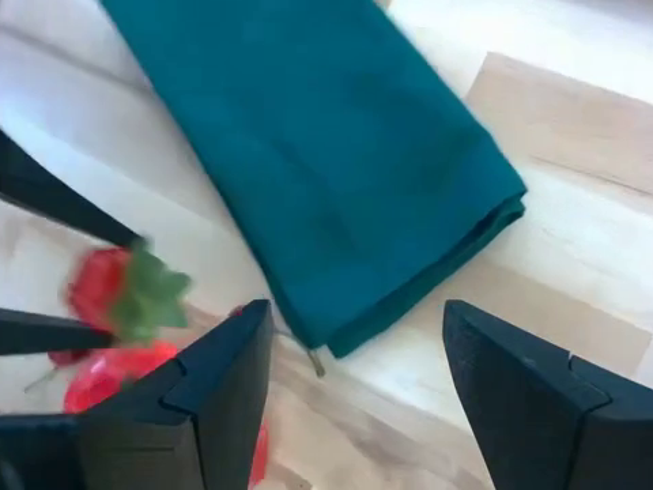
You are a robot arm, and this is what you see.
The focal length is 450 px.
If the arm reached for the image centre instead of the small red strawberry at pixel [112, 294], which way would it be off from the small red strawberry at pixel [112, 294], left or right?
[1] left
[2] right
[2] right
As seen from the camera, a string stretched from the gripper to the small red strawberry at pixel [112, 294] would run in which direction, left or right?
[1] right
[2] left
[2] left
